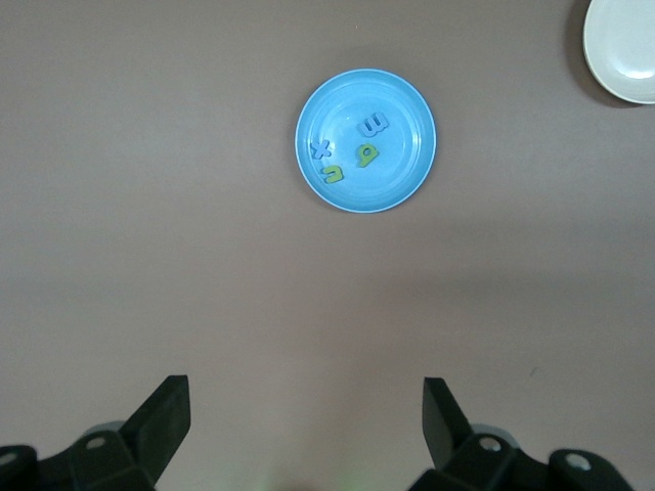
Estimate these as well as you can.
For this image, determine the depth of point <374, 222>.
605 millimeters.
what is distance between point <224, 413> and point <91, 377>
230 millimeters.
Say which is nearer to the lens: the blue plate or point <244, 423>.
The blue plate.
